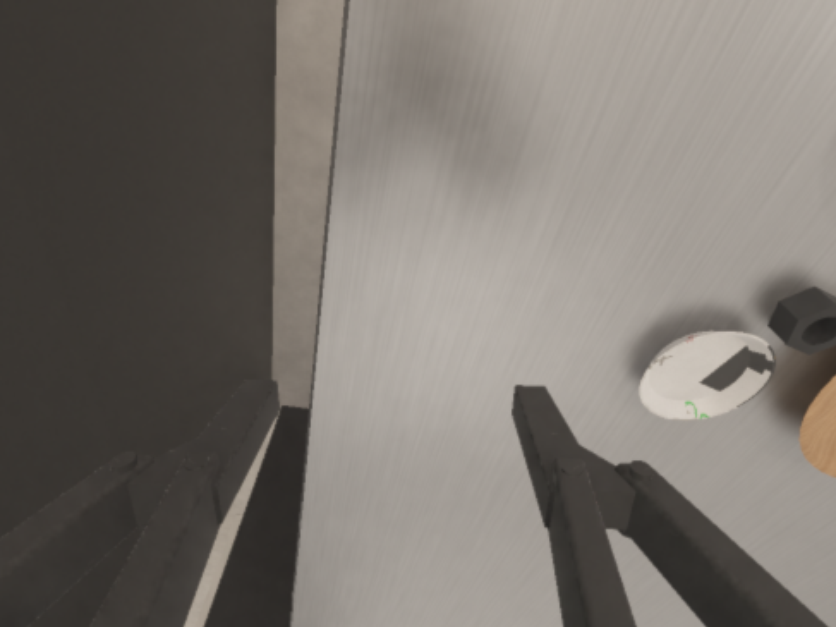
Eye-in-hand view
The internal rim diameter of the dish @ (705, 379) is 6.1 centimeters.
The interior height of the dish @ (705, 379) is 0.7 centimeters.
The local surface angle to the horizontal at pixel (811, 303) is 89 deg.
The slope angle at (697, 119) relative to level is 0 deg.
